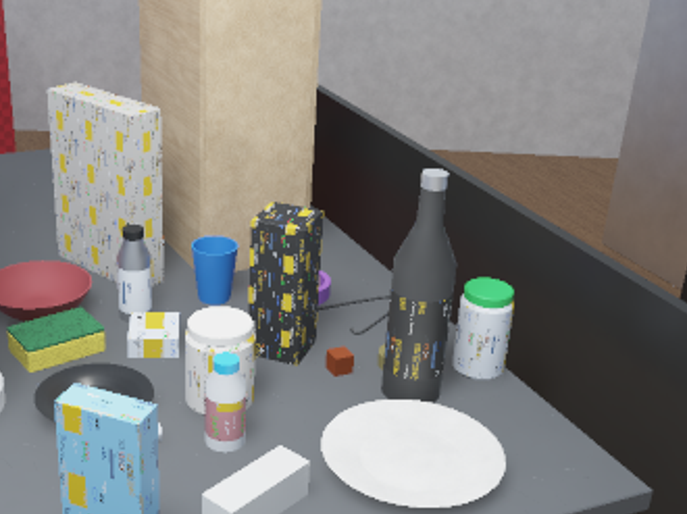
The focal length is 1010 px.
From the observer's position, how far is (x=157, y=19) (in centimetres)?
156.5

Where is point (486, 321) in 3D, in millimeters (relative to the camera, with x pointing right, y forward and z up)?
(182, 1316, -83)

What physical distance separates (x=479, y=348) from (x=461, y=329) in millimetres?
35

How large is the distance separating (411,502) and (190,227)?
26.41 inches

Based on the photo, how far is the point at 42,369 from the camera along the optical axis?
4.274 feet

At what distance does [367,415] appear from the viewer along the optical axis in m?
1.24

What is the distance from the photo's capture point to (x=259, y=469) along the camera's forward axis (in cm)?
107.3

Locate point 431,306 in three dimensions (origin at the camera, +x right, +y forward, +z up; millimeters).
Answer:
(106, 1230, -60)

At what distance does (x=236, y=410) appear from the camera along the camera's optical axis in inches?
45.32

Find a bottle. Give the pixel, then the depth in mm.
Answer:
(421, 300), 1225 mm

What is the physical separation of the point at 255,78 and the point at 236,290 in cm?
32.3

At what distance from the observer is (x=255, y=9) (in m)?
1.45

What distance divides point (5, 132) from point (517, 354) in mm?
1345

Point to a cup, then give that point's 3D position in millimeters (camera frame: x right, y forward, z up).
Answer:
(215, 267), at (-187, 1469, -15)

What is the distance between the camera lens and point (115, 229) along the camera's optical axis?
4.947ft

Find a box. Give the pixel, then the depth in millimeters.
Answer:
(284, 279), 1313 millimeters

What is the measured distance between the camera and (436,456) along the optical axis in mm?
1188
